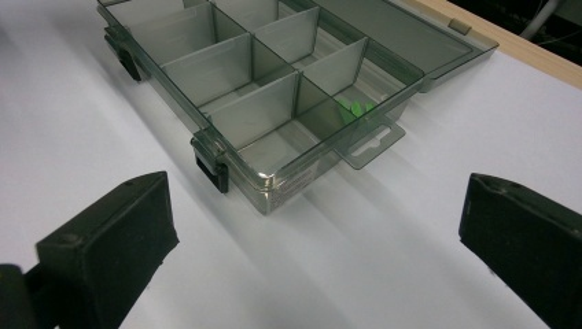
How far does the spot at pixel (x=386, y=22) sit from the spot at pixel (x=476, y=89) (cm)? A rough figure will do.
It's about 11 cm.
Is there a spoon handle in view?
No
Give me the range from the camera to the spot at pixel (x=170, y=48). [cm] A rough figure will do.
It's roughly 22 cm from the lens.
At which pixel can you see a corner latch, and how far away, in cm?
(x=213, y=167), 15 cm
